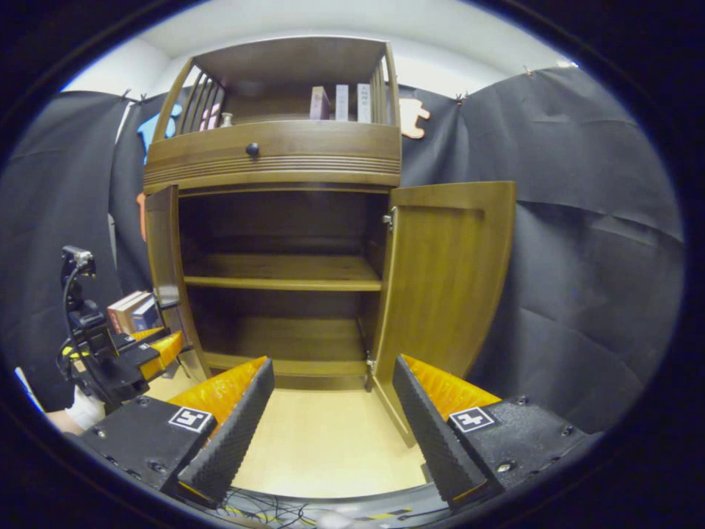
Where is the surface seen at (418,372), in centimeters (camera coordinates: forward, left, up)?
(12.3, -4.1, -7.2)

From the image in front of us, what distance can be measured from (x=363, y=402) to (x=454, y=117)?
149.4 centimetres

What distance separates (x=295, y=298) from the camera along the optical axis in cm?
86.7

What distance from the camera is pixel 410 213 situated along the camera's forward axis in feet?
1.22

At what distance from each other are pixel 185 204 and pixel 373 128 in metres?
0.58

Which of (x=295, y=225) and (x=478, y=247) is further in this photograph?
(x=295, y=225)

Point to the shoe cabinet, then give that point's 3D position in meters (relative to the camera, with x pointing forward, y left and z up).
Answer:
(272, 158), at (0.384, 0.146, 0.230)

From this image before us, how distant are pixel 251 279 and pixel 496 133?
4.207 ft

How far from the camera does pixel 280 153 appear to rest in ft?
1.26

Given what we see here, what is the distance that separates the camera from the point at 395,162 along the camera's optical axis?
419 millimetres

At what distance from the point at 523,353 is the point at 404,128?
4.103ft

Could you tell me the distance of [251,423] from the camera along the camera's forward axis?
0.08 m

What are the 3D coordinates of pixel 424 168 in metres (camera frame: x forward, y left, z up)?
(1.013, -0.357, 0.523)

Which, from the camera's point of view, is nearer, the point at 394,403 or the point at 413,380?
the point at 413,380

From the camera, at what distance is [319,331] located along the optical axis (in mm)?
794

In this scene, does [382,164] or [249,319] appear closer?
[382,164]

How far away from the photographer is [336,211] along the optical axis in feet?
2.61

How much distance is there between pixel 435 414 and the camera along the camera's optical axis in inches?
3.07
